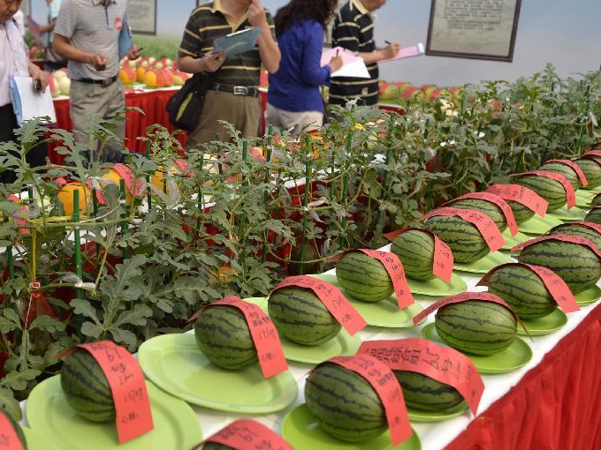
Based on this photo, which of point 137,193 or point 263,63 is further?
point 263,63

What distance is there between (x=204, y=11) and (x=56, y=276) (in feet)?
6.12

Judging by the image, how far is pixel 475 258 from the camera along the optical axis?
151 cm

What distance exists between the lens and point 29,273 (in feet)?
4.06

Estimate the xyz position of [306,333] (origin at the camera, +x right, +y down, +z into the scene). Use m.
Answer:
(0.01, 0.20, 1.08)

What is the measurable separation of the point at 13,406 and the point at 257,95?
2541 millimetres

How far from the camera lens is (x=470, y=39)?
5.85 meters

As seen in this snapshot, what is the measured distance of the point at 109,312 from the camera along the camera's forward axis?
3.74 ft

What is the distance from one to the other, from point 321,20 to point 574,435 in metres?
2.36

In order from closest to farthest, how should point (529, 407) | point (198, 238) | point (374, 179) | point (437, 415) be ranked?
point (437, 415), point (529, 407), point (198, 238), point (374, 179)

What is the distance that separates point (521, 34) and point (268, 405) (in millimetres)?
5492

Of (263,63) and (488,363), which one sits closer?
(488,363)

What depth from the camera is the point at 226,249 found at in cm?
162

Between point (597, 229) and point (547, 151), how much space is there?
1441 mm

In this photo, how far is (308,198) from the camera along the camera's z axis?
1836 millimetres

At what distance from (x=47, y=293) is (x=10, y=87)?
173 cm

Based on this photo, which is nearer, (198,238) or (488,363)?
(488,363)

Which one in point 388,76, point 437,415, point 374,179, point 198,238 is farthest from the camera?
point 388,76

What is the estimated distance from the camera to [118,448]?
0.81 meters

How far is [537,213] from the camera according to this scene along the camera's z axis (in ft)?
5.72

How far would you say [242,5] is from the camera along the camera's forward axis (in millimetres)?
2797

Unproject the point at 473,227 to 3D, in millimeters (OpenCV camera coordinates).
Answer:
(432, 5, 1480)

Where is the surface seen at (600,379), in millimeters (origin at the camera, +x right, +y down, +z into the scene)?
(835, 432, 1660)
